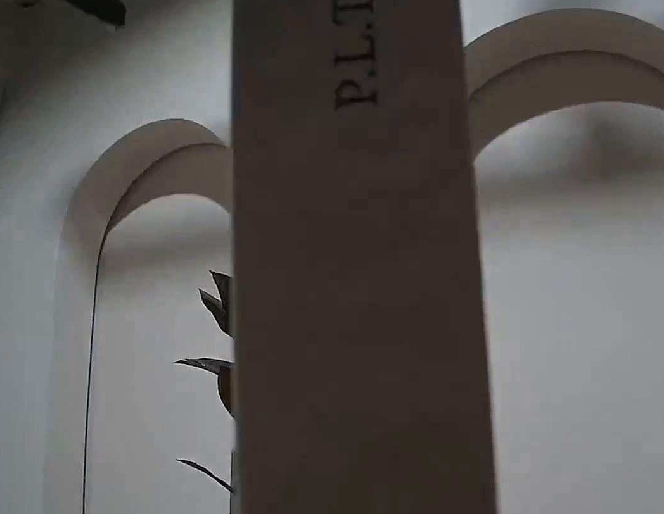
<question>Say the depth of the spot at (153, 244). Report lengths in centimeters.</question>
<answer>Looks like 230.7 cm.</answer>
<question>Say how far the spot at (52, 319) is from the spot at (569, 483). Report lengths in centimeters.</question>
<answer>Somewhere around 177.2 cm.</answer>
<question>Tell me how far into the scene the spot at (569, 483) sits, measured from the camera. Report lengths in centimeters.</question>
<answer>I'd say 139.7 cm.</answer>
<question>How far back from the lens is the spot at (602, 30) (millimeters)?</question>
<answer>1631 mm from the camera.</answer>
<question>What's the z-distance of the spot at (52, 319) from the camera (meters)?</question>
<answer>2.165 m.</answer>
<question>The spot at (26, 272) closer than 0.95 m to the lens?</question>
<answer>no</answer>
